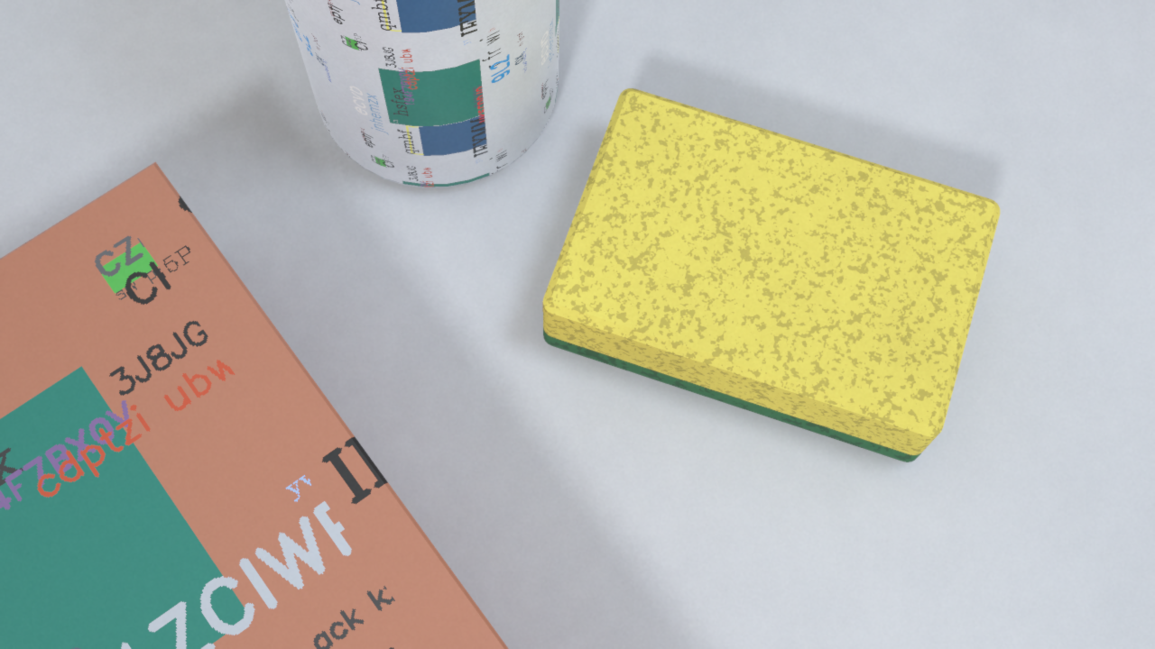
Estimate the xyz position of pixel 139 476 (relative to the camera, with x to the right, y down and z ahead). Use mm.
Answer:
(-92, 32, 313)

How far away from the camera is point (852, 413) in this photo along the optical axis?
1.159ft

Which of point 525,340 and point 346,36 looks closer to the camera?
point 346,36

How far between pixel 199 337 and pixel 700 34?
0.558 feet

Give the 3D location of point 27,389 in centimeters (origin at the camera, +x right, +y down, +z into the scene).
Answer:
(-11.8, 1.4, 31.9)

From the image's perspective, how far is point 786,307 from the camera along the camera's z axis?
1.177 ft

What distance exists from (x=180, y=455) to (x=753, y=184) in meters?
0.15

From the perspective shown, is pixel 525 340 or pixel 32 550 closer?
pixel 32 550

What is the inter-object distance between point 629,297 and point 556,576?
0.232 ft

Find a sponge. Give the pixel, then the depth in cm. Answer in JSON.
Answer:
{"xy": [771, 275], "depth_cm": 36.2}

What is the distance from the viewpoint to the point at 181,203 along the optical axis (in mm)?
335

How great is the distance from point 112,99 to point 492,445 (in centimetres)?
14.3

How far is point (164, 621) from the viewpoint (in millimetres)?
303

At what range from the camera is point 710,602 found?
36.2 cm

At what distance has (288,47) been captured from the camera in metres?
0.41

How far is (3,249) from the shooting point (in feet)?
1.28

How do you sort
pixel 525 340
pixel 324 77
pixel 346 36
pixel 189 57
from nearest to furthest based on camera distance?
pixel 346 36 < pixel 324 77 < pixel 525 340 < pixel 189 57

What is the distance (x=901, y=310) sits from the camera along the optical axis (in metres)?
0.36
